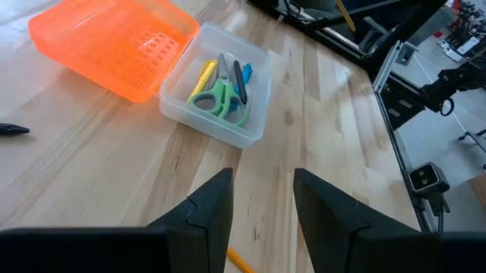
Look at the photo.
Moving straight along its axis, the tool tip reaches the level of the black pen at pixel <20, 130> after 0.105 m.
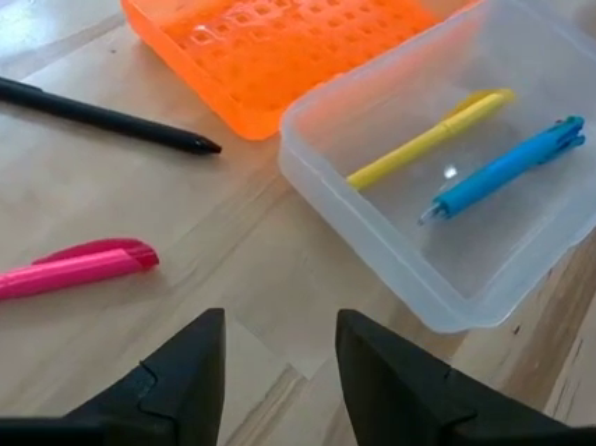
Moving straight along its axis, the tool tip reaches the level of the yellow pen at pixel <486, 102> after 0.193 m.
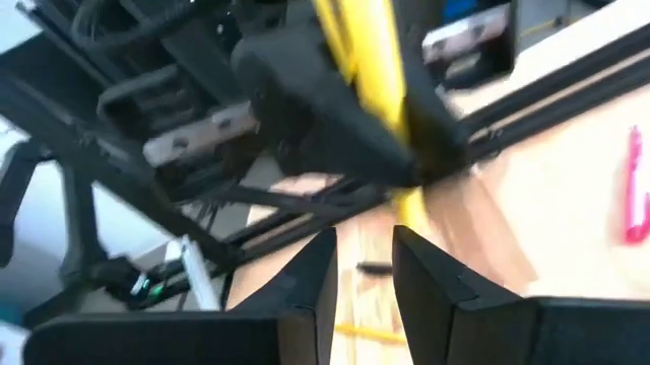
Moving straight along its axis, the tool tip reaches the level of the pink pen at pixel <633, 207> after 0.155 m.
